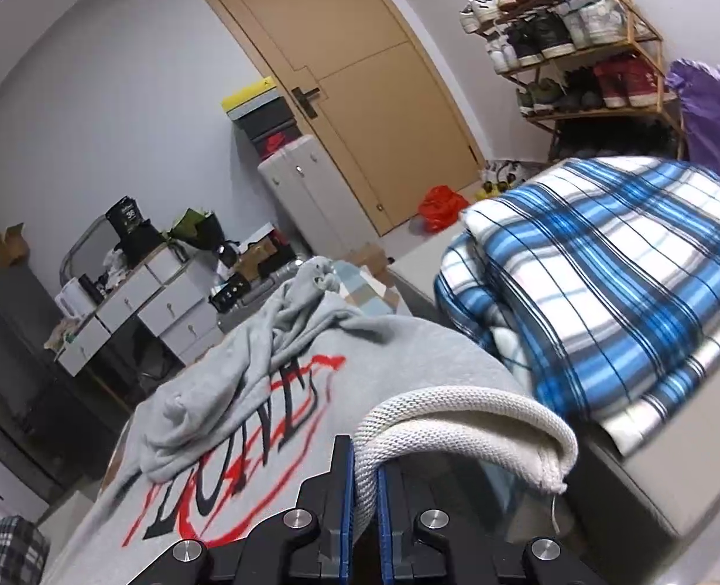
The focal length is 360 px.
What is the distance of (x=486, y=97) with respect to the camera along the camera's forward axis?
5.671ft

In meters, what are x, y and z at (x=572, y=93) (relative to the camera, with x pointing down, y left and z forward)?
(-0.705, -0.691, 0.927)

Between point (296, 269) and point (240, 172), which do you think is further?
point (240, 172)

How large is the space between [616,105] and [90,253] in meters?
2.513

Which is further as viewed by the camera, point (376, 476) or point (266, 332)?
point (266, 332)

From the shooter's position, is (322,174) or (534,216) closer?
(534,216)

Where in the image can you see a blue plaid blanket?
(647, 286)

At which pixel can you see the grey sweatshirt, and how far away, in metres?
(237, 415), 0.414 metres

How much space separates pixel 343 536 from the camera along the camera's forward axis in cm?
7.0

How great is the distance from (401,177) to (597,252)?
1959mm

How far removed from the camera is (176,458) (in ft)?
1.288

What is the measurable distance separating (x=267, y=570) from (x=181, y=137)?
2122 millimetres

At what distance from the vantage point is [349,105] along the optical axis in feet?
6.077

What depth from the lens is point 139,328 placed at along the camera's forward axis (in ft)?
6.113

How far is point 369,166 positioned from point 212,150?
887 mm

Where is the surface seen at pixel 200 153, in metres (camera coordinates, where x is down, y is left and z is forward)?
(-0.794, 0.866, 1.755)

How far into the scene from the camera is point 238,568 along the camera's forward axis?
5.5 cm

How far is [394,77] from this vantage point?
1.838 meters

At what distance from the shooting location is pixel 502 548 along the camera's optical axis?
6.3 cm
